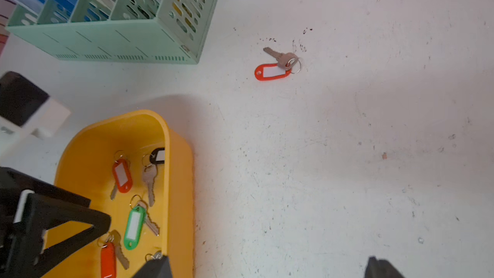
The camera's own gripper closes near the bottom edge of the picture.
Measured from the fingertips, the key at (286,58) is 11 inches away.
